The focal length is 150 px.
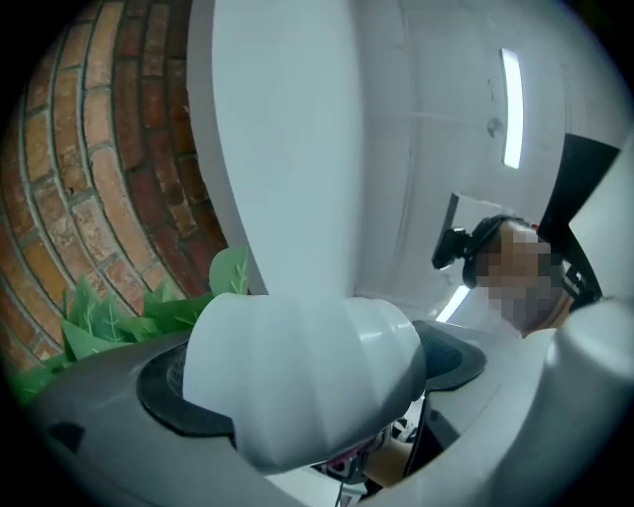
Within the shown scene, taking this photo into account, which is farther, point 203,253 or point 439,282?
point 439,282

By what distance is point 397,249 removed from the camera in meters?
1.983

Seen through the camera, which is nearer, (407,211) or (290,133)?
(290,133)

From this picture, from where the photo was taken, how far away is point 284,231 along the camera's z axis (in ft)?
1.361

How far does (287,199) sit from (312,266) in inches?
12.90

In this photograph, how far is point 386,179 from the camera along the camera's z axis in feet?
5.157

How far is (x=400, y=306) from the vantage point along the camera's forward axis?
201.2cm

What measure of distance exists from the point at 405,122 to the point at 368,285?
2.399 meters

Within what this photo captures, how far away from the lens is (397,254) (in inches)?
79.96

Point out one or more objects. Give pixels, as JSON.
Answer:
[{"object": "pot", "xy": [297, 382]}]

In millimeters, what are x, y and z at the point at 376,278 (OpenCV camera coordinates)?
(919, 433, 2392)

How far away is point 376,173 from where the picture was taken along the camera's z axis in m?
1.576

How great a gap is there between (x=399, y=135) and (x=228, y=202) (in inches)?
72.16

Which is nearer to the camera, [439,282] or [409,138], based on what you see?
[409,138]

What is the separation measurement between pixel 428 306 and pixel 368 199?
1731mm

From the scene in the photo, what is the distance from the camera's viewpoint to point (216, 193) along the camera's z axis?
260 millimetres

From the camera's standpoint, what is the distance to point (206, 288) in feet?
1.131

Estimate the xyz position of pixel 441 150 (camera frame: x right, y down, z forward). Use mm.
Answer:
(1289, -1110, 1168)
